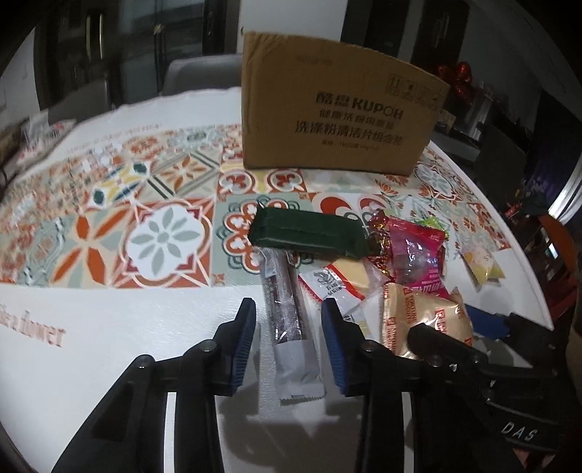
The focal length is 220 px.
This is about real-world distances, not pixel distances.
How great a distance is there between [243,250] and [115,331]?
12.0 cm

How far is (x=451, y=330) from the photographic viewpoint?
4.21 inches

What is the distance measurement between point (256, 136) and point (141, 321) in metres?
0.19

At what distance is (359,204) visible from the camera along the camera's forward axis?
223 millimetres

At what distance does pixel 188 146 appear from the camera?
0.27 meters

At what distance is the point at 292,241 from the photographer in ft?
0.52

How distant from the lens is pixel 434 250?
0.489 feet

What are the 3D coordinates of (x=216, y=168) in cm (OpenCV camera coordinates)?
(-8.2, -9.0, 23.6)

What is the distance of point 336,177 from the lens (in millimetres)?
248

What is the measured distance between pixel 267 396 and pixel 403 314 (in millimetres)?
99

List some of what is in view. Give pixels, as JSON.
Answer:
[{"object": "long clear-wrapped stick", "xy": [288, 320]}]

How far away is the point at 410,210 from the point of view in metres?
0.23

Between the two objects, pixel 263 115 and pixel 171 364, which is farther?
pixel 263 115

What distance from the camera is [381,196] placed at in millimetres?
237

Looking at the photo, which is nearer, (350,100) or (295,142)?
(350,100)

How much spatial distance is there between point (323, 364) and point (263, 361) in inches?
1.47

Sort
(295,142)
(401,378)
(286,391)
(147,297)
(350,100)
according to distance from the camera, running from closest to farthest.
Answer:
(401,378), (286,391), (147,297), (350,100), (295,142)

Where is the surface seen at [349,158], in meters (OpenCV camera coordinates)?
(0.072, -0.105, 0.241)
